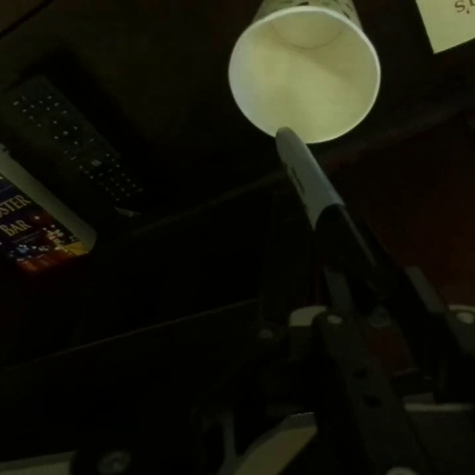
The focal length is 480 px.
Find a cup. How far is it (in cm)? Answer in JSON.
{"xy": [305, 72], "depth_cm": 33.0}
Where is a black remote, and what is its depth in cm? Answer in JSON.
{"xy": [78, 141], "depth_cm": 43.3}
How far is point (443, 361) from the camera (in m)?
0.12
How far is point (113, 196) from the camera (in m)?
0.48
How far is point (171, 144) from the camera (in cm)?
46.8
